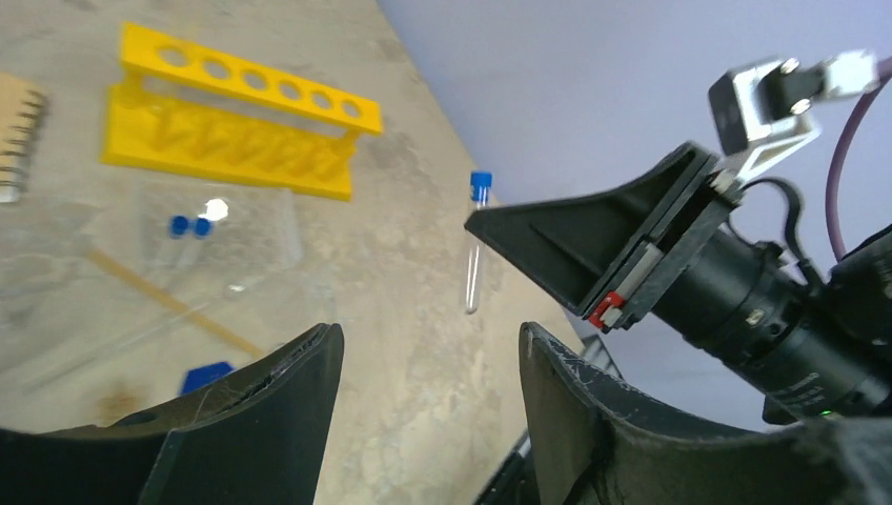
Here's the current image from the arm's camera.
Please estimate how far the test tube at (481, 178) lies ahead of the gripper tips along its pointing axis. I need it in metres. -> 0.129 metres
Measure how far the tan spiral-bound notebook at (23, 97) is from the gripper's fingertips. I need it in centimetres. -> 41.8 centimetres
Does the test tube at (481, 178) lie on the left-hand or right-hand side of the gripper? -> Right
